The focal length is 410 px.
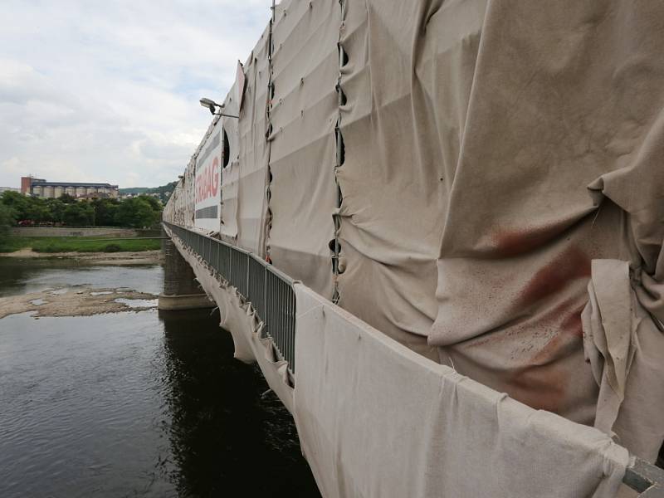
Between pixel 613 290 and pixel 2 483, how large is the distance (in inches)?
509

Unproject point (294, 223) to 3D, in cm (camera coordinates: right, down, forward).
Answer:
(-51, -34, 545)

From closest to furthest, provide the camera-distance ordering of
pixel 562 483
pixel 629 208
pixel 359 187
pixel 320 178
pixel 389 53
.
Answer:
1. pixel 562 483
2. pixel 629 208
3. pixel 389 53
4. pixel 359 187
5. pixel 320 178

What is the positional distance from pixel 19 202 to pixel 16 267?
35.8m

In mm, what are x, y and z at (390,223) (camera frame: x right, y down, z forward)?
(459, -199, 3188)

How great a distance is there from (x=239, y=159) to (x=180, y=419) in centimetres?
831

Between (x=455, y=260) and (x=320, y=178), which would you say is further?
(x=320, y=178)

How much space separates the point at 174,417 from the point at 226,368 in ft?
13.6

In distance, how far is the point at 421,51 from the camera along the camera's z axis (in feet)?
8.80

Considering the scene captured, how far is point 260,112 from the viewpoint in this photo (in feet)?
24.7

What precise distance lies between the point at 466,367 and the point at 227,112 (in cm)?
1096

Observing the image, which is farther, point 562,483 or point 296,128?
point 296,128

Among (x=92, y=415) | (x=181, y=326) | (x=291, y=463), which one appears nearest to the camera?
(x=291, y=463)

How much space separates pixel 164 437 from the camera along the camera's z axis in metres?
11.5

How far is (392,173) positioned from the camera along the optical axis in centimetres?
321

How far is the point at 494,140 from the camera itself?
6.37 ft

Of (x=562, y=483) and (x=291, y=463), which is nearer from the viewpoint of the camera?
(x=562, y=483)

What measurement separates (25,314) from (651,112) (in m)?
30.3

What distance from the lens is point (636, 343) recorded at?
1.47m

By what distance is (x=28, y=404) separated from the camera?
515 inches

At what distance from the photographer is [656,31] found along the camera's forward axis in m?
1.44

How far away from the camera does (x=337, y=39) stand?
427cm

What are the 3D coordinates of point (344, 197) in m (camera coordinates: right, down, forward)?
(0.12, -0.49, 3.86)
